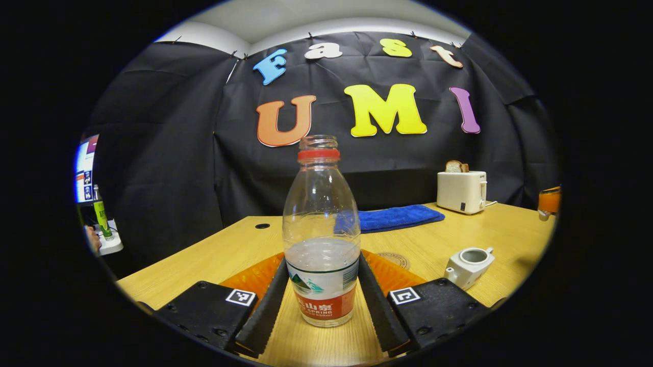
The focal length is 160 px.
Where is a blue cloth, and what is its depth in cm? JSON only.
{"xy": [404, 217], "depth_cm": 41.8}
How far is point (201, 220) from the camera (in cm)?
55.6
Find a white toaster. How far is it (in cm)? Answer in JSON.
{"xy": [461, 185], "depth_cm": 39.6}
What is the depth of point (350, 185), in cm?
62.2
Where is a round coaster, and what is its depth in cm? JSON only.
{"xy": [395, 258], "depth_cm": 24.9}
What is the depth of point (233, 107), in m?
0.671
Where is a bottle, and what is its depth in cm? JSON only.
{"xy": [320, 227], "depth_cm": 9.9}
